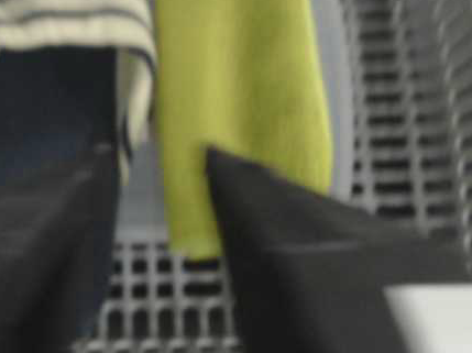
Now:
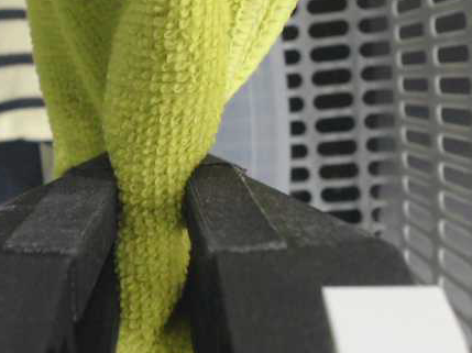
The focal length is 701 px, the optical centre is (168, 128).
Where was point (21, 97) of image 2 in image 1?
[113, 8]
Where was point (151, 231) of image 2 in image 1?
out of view
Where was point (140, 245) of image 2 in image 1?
out of view
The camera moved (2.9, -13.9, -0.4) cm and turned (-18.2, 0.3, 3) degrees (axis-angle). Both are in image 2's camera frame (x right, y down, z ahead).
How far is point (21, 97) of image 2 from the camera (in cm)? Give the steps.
Match in image 1: (113, 8)
Lens distortion: small
Without the rotation = (113, 8) rotated by (18.2, -0.3, -3) degrees = (90, -240)
Disparity in y = -240 - 97 = -337 px
Pixels from centre = -240 - 128 = -368 px
Depth = (focal length × move down - pixels from centre × move ahead) / disparity = (701 × (-13.9) - (-368) × (-0.4)) / (-337) = (-9743.9 - 147.2) / (-337) = -9891.1 / (-337) = 29.4 cm
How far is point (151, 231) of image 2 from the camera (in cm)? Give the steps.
Match in image 1: out of view, so can't triangulate
Depth by eye ≈ 13.0 cm
